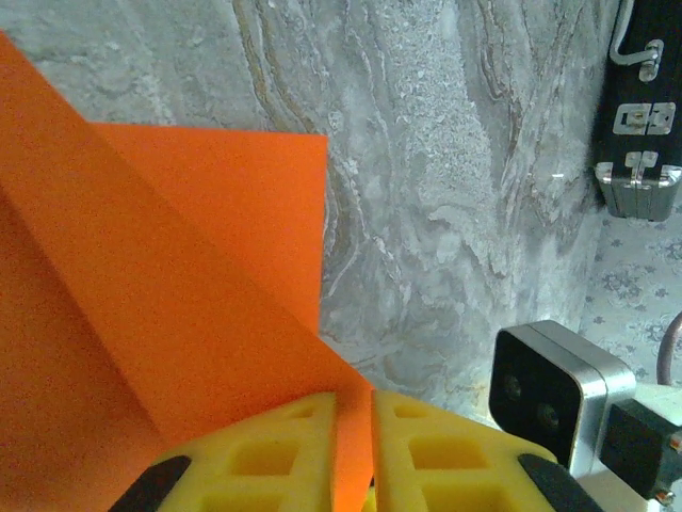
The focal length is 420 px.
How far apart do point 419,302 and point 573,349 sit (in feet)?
0.21

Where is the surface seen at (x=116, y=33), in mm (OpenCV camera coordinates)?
(-41, -39, 73)

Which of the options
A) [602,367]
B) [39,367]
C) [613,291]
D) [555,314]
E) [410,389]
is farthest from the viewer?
[613,291]

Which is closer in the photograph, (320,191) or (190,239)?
(190,239)

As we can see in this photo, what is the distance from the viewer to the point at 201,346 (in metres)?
0.08

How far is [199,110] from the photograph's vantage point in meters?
0.09

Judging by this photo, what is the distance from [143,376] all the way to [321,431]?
35 millimetres

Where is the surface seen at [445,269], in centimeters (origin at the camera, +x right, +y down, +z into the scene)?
(4.7, 0.6, 19.8)

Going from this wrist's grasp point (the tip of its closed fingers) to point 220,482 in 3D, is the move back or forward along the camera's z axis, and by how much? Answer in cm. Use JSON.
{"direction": "back", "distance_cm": 3.5}

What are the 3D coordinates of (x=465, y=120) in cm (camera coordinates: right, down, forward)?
(5.2, -6.0, 18.3)

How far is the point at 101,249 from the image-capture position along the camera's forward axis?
0.215 feet

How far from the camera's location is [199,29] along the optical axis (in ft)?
0.28

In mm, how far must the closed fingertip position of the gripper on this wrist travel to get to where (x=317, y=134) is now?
72

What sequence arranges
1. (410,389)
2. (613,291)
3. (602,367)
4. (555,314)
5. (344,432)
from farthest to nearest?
(613,291) → (555,314) → (410,389) → (602,367) → (344,432)

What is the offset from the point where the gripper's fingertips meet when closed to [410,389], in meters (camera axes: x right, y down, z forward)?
(0.029, 0.027, 0.101)

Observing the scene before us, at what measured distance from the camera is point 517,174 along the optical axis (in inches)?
9.80

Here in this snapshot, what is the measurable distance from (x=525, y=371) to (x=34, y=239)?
5.73 inches

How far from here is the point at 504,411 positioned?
16.1cm

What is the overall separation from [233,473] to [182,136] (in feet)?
0.20

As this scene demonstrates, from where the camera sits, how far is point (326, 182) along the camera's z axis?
0.402ft

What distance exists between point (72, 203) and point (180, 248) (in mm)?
17

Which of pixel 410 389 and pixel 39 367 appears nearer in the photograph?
pixel 39 367

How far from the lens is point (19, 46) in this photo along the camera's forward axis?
6.3 cm

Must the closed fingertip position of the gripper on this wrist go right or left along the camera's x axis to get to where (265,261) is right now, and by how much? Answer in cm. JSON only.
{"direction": "left", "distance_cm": 2.1}

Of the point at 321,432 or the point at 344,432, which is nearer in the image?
the point at 321,432

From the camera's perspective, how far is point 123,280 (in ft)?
0.23

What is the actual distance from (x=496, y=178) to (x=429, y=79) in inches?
3.50
